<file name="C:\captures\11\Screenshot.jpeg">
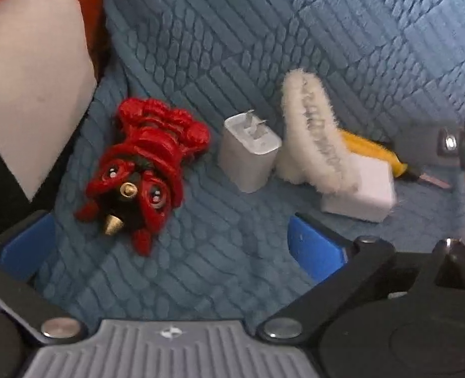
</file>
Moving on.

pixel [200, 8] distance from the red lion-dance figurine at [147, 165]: 141 mm.
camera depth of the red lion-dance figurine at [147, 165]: 270 mm.
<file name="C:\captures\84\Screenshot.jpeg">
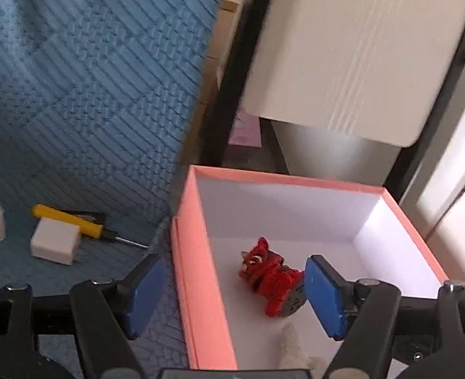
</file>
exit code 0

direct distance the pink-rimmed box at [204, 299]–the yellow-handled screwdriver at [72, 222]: 220 mm.
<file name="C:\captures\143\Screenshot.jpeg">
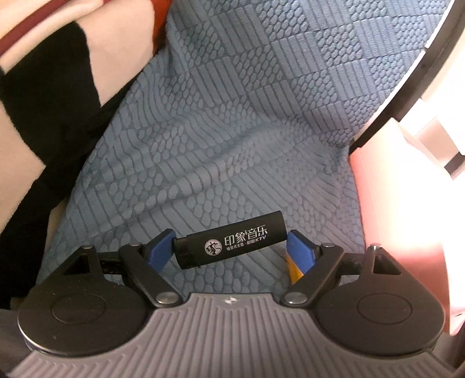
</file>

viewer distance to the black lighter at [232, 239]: 129 mm.
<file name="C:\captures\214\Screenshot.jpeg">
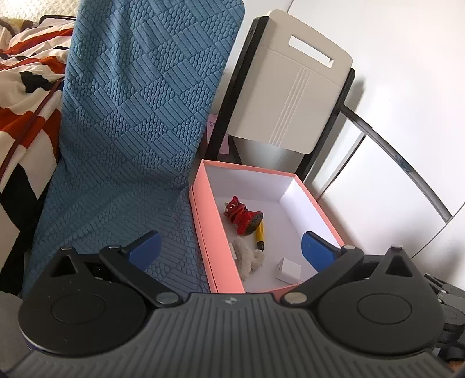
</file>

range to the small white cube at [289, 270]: 491 mm.
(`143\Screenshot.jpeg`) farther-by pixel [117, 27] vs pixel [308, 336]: 113 mm.
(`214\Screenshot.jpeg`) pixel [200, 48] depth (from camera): 404 mm.
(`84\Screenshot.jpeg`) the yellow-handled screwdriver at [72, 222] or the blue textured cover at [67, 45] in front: The blue textured cover.
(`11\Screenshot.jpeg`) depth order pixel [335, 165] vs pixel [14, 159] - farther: Pixel [335, 165].
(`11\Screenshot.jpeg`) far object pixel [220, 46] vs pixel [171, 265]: Pixel [220, 46].
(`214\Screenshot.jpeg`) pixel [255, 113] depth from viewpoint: 532 mm.
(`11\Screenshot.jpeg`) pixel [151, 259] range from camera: 271 mm.
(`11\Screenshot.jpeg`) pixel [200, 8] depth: 296 mm.
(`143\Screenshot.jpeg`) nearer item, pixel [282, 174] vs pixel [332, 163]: Pixel [282, 174].
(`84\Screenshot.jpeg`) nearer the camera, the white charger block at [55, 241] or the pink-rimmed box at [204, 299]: The pink-rimmed box.
